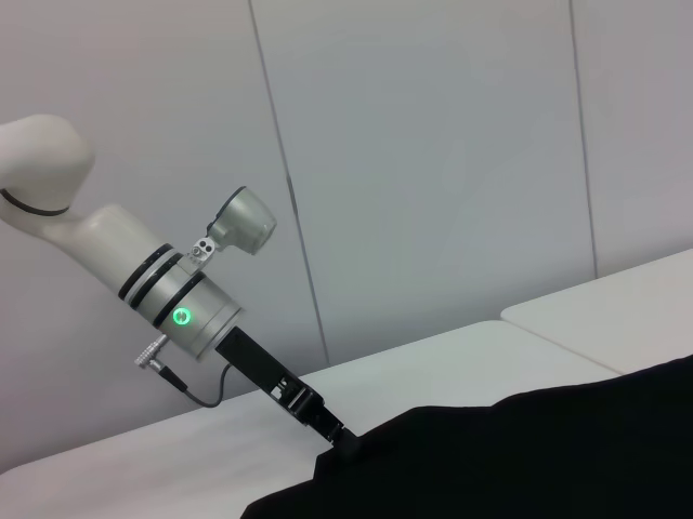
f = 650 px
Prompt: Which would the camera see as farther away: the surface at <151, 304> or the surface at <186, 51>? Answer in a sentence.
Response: The surface at <186, 51>, it's more distant.

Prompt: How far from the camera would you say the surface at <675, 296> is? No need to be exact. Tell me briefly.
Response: About 77 cm from the camera.

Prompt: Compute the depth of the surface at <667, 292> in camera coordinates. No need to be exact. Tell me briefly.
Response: Roughly 78 cm from the viewpoint.

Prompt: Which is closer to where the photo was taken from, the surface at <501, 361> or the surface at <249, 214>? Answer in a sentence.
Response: It looks like the surface at <249, 214> is nearer.

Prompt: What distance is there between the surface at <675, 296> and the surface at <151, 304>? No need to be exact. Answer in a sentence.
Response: The distance is about 59 cm.

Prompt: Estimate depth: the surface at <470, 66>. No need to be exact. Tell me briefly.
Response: Looks like 80 cm.

